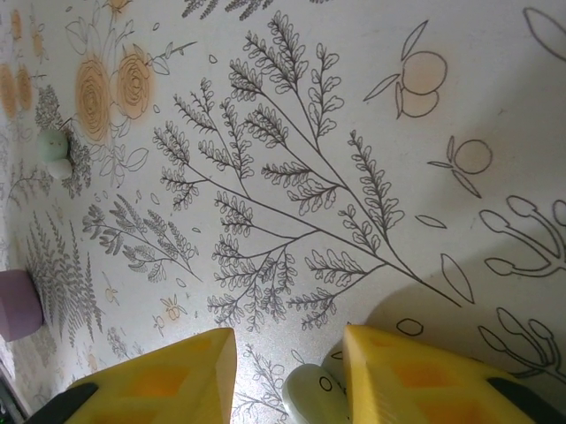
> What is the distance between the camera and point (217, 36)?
11 cm or so.
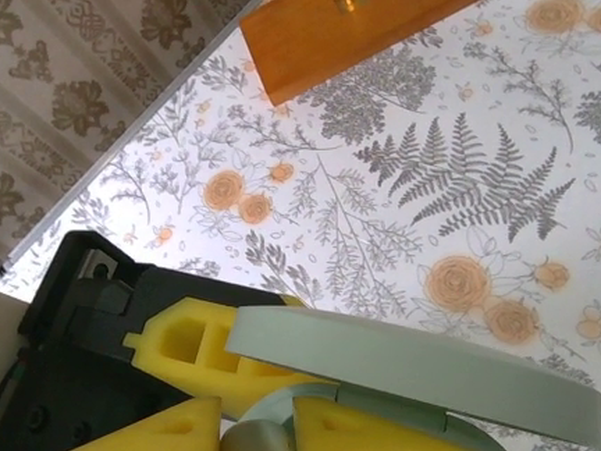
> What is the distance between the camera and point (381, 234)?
41 cm or so.
